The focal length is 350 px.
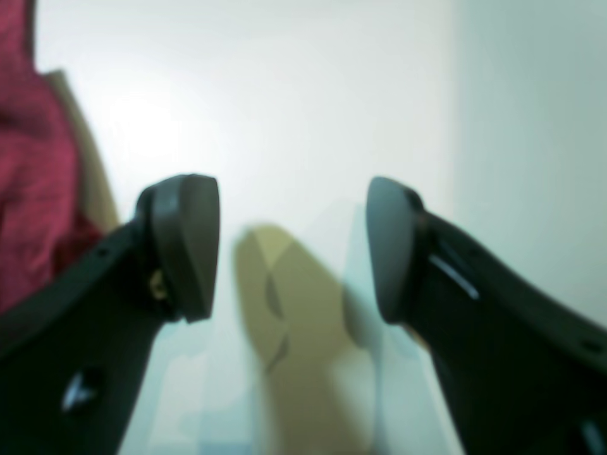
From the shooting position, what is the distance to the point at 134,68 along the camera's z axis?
0.14 meters

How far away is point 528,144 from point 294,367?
104mm

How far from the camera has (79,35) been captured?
0.14 meters

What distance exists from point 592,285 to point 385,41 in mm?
103

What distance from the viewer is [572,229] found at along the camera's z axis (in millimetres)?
106

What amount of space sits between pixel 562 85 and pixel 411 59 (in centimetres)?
4.9

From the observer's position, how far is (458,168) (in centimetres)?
11.5

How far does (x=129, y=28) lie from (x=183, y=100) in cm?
4.2

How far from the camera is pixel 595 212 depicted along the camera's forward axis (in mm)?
106

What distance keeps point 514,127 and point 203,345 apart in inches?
4.96

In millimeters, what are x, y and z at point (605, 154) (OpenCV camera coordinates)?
(93, -22, 109)

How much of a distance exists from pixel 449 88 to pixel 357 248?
0.208 ft

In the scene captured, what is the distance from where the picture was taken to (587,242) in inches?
4.13

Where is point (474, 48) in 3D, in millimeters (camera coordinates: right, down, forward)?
(59, -62, 121)

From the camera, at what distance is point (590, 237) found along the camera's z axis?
105 millimetres

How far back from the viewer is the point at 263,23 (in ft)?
0.43

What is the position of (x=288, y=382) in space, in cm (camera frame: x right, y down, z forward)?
(-0.5, 5.0, 11.2)

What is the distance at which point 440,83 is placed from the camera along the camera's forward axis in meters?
0.12
